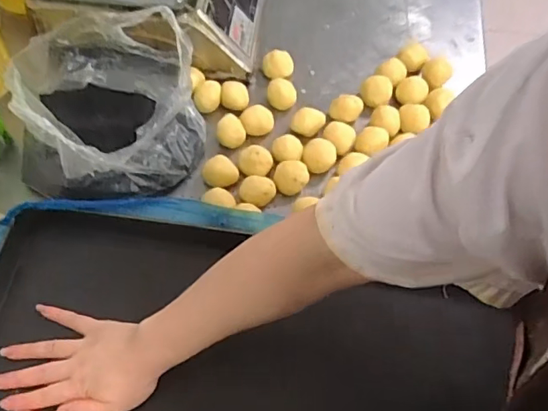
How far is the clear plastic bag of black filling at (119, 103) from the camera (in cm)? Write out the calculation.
Edges: (8, 104), (194, 104)
True size ~ 23.4 cm
Apparent size = 194 - 8 = 186 px
Focal length ~ 520 px
Distance = focal length * true size / apparent size = 520 * 23.4 / 186 = 65.4 cm
